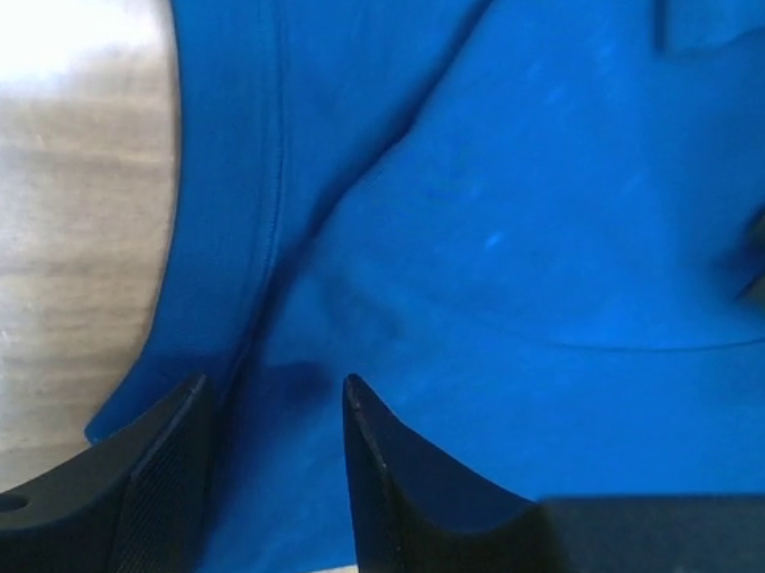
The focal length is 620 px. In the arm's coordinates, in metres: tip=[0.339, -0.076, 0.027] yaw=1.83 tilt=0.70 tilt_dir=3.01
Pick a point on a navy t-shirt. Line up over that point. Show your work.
Navy t-shirt: pixel (488, 149)
Spot straight below the gripper: (266, 379)
Error right in the image ~ 0.057 m
Error up in the image ~ 0.055 m
Image right, in the arm's axes = (cos(yaw), sin(yaw)) = (cos(1.83), sin(1.83)) = (-0.256, 0.967)
Image up, in the arm's axes = (-sin(yaw), cos(yaw)) = (-0.967, -0.256)
Move = error right * image right + error up * image up = 0.057 * (-0.256, 0.967) + 0.055 * (-0.967, -0.256) = (-0.068, 0.041) m
Target = tip + move = (0.339, -0.076) + (-0.068, 0.041) = (0.271, -0.035) m
Distance to move = sqrt((-0.068)**2 + 0.041**2) = 0.079 m
Lined up before moving (within 0.02 m)? 0.079 >= 0.02, so no
